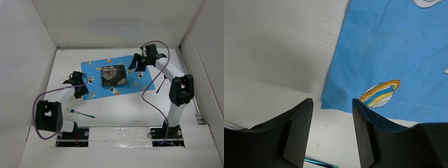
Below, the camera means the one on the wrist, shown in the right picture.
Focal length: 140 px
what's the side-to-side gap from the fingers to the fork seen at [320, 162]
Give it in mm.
23 to the left

